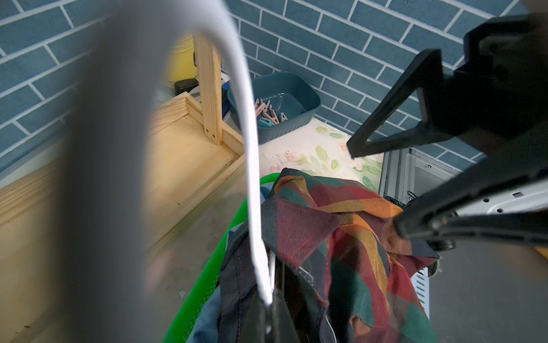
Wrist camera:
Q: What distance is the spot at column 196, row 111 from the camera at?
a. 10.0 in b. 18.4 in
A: b
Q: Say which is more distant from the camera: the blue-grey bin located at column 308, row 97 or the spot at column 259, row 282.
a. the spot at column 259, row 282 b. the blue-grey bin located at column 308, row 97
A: b
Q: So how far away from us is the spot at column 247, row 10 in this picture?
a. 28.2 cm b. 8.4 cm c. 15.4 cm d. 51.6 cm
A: d
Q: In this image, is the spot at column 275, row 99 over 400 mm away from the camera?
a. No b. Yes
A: b
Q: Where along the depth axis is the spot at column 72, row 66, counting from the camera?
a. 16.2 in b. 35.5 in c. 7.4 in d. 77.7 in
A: a
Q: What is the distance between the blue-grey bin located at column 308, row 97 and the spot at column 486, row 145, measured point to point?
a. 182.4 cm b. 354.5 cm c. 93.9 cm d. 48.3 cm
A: d
